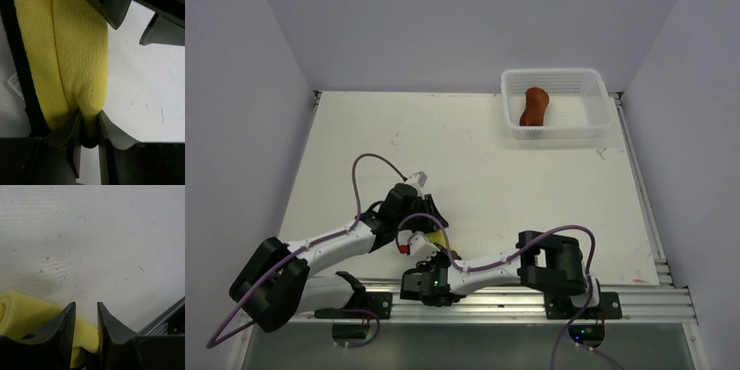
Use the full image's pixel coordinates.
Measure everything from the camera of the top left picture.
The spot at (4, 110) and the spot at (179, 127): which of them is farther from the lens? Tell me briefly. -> Probably the spot at (179, 127).
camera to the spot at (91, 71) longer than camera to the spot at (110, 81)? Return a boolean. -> false
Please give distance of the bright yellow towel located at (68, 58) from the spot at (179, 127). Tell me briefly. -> Best guess: 25.3 centimetres.
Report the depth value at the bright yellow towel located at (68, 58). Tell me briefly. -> 11.8 centimetres.
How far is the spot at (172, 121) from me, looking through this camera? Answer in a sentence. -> I'd say 26.2 centimetres.
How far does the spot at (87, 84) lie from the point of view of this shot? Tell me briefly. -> Roughly 12.3 centimetres from the viewpoint.
